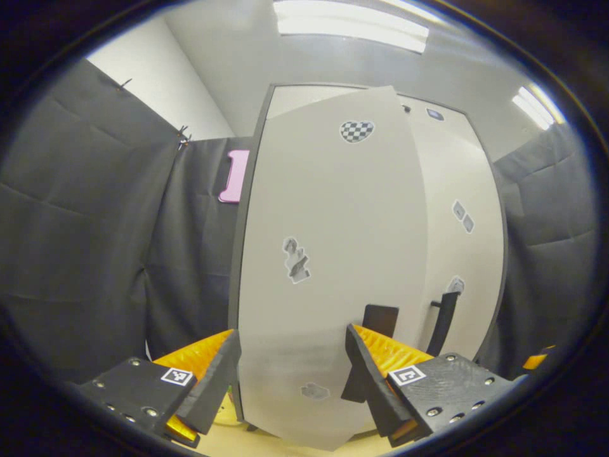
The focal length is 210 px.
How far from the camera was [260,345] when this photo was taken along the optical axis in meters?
0.286

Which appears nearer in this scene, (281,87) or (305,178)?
(305,178)

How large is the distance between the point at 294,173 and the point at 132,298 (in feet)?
3.318

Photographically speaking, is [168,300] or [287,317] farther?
[168,300]

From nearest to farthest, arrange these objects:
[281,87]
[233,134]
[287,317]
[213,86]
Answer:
[287,317] < [281,87] < [213,86] < [233,134]

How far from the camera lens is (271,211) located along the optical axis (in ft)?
1.084

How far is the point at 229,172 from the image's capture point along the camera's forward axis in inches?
40.00

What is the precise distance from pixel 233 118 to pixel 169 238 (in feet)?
8.553

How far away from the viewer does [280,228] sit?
1.031 feet

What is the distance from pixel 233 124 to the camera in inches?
105.18

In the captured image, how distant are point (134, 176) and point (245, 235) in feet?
3.013

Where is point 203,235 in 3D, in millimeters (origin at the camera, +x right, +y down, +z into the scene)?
(-496, 41, 913)

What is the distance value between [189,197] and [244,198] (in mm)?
805

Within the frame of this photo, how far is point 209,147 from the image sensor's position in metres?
1.075

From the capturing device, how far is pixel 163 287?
79.4cm

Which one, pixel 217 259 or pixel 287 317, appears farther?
pixel 217 259

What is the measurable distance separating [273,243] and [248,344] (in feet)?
0.709

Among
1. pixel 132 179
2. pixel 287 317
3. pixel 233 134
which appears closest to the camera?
pixel 287 317

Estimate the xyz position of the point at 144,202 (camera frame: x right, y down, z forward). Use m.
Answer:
(-0.845, -0.162, 0.818)

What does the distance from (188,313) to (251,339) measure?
0.725 meters

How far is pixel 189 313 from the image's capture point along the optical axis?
0.788m

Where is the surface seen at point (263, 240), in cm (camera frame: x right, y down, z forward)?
(-6.7, 2.2, 32.7)

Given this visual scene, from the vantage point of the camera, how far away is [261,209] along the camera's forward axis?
0.343 meters
